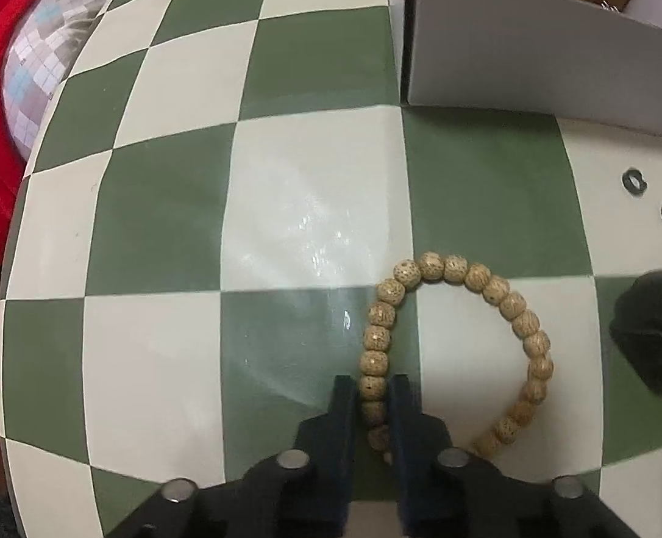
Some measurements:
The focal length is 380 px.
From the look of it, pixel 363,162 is 15 centimeters from the camera.
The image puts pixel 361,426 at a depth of 13 centimeters.
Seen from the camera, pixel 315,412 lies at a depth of 13 centimeters.
